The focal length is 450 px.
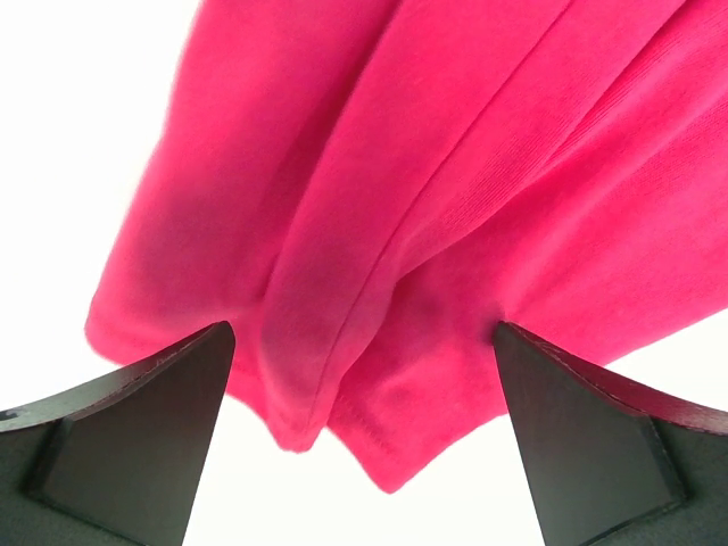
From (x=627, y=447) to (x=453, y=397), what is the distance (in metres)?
0.102

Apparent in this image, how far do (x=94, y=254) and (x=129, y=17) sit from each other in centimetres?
9.2

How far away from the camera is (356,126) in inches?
4.29

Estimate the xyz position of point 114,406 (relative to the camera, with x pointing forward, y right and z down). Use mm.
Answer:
(81, -46, 24)

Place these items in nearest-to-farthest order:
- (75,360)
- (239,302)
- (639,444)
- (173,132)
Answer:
(639,444)
(173,132)
(239,302)
(75,360)

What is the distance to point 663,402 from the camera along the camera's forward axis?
79mm

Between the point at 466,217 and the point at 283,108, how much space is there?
5.7cm

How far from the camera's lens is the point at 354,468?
23.6 cm

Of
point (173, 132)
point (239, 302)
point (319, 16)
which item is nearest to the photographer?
point (319, 16)

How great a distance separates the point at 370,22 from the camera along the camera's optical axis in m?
0.099

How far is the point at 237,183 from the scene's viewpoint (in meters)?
0.130

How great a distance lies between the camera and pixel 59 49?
0.400ft

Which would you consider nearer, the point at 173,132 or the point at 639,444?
the point at 639,444

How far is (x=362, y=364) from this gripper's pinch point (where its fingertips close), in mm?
27

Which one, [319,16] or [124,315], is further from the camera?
[124,315]

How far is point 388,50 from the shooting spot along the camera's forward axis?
0.320ft

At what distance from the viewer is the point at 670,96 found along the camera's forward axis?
0.347 feet

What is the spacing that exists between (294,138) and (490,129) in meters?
0.052

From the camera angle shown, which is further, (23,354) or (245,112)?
(23,354)

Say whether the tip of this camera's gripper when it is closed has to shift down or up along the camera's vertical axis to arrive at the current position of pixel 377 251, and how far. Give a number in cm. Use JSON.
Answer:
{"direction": "up", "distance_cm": 2.5}

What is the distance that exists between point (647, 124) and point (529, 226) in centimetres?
3.8

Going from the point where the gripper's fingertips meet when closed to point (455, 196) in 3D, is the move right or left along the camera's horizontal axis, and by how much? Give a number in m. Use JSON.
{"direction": "right", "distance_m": 0.026}

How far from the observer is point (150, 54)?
0.118 m

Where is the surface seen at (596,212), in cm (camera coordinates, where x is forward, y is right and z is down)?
(12.6, 6.8, -1.9)

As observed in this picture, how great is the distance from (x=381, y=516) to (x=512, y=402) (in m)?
0.177

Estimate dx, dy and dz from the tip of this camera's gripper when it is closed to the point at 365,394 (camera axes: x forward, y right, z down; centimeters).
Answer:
(2.8, 0.3, 2.9)

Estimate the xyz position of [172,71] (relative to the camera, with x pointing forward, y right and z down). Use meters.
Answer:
(0.120, -0.052, -0.057)
